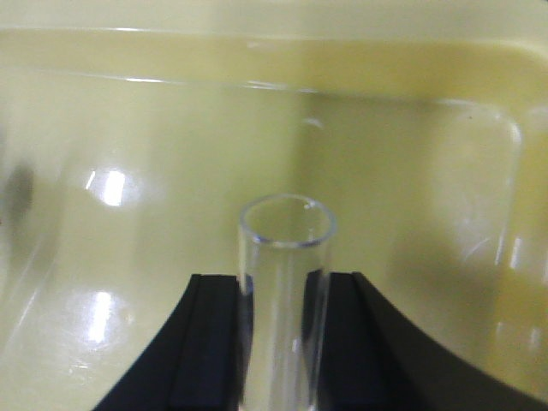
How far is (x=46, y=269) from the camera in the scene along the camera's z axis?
217 millimetres

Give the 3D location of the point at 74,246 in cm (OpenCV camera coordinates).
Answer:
(-9.9, 2.7, 21.1)

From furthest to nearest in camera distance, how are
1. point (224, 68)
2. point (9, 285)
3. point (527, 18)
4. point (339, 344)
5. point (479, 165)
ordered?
point (9, 285), point (224, 68), point (479, 165), point (527, 18), point (339, 344)

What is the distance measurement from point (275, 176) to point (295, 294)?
0.08 metres

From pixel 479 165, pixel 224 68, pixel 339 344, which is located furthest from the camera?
pixel 224 68

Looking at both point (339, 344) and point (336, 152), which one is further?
point (336, 152)

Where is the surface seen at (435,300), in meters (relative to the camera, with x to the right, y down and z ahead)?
(0.057, 0.039, 0.150)

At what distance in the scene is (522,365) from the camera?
0.409ft

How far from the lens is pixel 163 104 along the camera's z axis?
7.55 inches

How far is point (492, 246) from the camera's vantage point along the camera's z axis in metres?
0.14

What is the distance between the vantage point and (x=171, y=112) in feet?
0.62

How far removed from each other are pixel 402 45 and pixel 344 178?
0.05 meters

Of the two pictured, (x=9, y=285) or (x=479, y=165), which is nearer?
(x=479, y=165)

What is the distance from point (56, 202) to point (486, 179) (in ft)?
0.64

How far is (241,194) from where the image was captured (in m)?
0.18

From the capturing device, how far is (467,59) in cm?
13.0

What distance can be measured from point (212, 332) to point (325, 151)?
95 millimetres

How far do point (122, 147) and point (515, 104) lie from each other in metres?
0.16

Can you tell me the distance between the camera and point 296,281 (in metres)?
0.10

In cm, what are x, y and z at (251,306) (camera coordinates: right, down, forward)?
(-0.6, 2.8, 10.1)

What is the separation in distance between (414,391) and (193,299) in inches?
2.16

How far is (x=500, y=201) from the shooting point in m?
0.14

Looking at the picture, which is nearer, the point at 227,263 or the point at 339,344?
the point at 339,344
